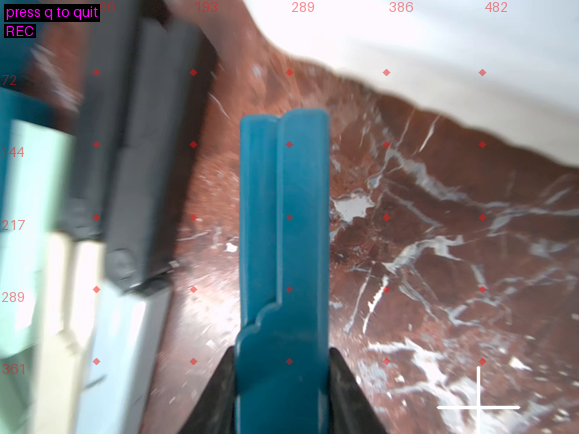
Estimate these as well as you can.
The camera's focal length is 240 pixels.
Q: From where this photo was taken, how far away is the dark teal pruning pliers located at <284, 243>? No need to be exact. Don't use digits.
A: Three inches
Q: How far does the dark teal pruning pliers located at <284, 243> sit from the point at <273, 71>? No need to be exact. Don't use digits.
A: Four inches
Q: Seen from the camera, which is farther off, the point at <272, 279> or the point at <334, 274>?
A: The point at <334, 274>
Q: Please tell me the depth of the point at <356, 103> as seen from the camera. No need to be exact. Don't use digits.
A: Five inches
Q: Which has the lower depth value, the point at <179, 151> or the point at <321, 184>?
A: The point at <321, 184>
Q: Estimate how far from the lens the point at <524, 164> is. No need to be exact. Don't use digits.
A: Five inches
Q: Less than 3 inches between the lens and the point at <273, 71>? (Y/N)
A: N
